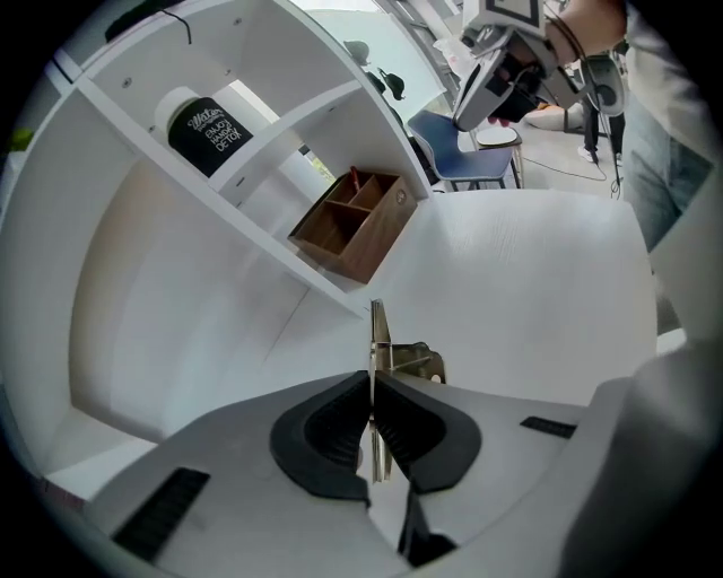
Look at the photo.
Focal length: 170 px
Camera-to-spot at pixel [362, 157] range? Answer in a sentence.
The estimated depth of the spot at pixel [362, 157] from the camera is 291 millimetres.
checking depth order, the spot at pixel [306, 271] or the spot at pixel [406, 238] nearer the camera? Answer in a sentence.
Measured from the camera, the closer of the spot at pixel [306, 271] and the spot at pixel [406, 238] is the spot at pixel [306, 271].
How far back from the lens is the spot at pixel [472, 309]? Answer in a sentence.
The spot at pixel [472, 309] is at a depth of 170 millimetres.
